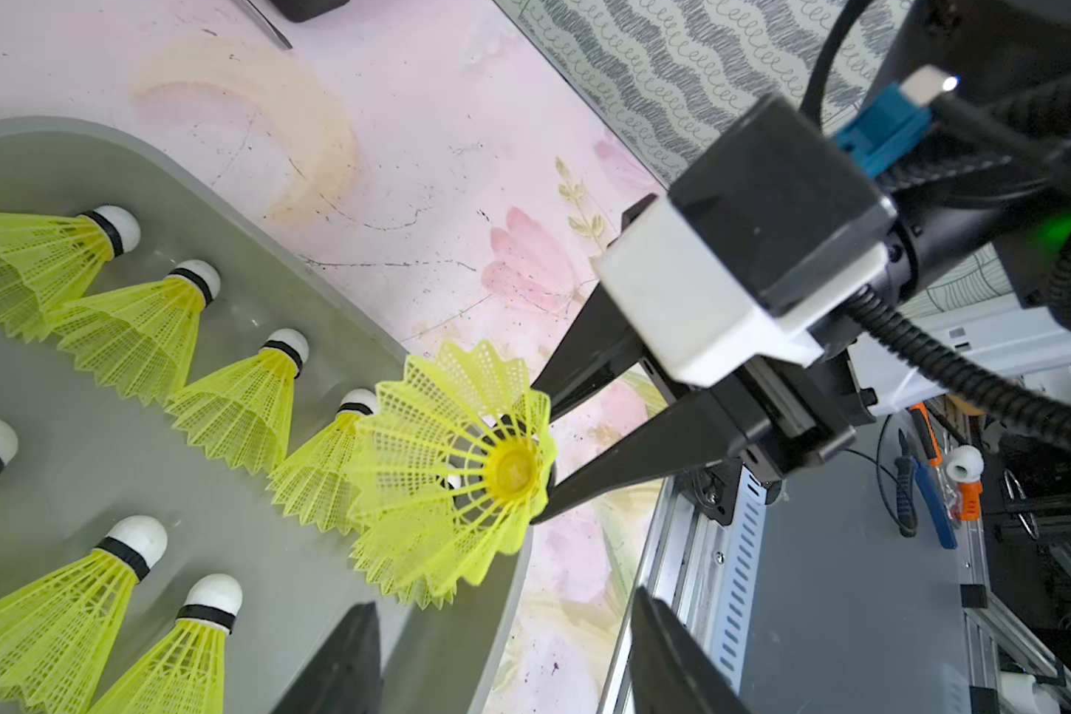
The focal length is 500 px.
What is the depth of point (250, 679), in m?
0.264
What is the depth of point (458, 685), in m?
0.273
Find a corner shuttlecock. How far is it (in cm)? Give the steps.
Pixel: (27, 261)
Opposite edges: (32, 214), (37, 340)
Apparent size = √((37 − 32)² + (340 − 214)²) = 126 px
Actual size ≈ 6.0 cm
Depth = focal length × actual size / apparent size = 500 × 6.0 / 126 = 23.8 cm
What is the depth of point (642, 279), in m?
0.101
